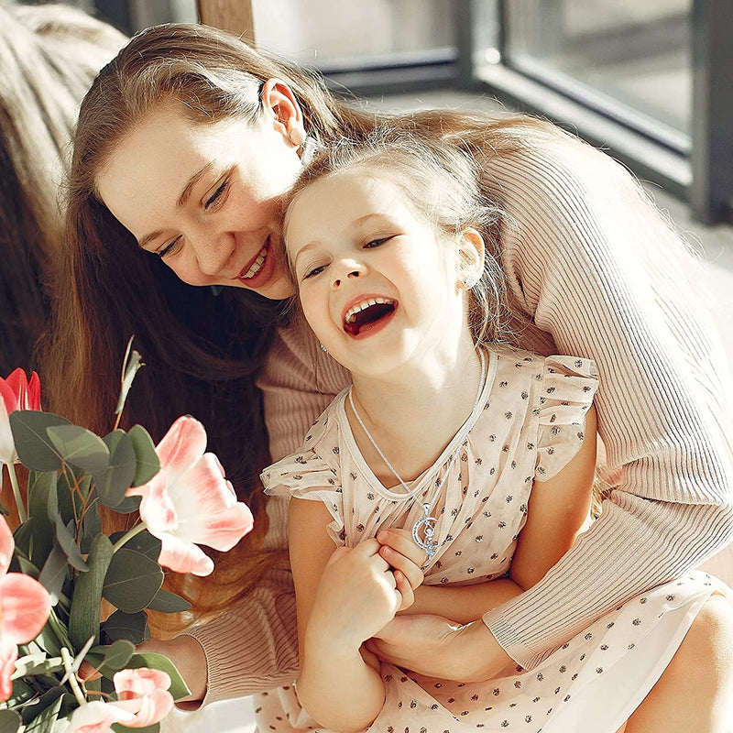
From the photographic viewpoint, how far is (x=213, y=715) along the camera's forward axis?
4.72ft

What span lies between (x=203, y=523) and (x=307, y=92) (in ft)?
2.25

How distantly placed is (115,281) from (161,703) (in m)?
0.72

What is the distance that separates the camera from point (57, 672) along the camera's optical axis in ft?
2.32

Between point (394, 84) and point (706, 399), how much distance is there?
2.84 metres

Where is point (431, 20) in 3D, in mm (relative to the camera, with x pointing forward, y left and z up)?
(3725, -228, 1220)

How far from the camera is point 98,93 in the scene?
1153 millimetres

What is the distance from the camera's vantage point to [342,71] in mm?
3754

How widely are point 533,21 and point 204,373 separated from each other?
8.72 feet

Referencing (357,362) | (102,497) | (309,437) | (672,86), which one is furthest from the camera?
(672,86)

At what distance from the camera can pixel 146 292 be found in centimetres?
130

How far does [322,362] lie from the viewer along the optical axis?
49.7 inches

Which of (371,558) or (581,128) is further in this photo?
(581,128)

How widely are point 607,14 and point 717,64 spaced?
0.76 metres

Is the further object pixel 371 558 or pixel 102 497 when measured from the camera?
pixel 371 558

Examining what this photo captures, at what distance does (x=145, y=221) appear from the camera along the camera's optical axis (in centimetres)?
111

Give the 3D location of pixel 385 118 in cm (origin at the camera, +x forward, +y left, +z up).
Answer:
(124, -2, 29)

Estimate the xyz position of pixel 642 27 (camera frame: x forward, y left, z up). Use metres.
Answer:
(2.95, -0.77, 0.95)

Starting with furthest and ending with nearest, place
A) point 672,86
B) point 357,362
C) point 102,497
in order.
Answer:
point 672,86 → point 357,362 → point 102,497

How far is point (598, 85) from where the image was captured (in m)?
3.30

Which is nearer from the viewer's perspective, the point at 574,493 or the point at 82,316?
the point at 574,493

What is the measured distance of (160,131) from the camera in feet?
3.59

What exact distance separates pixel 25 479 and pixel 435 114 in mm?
669
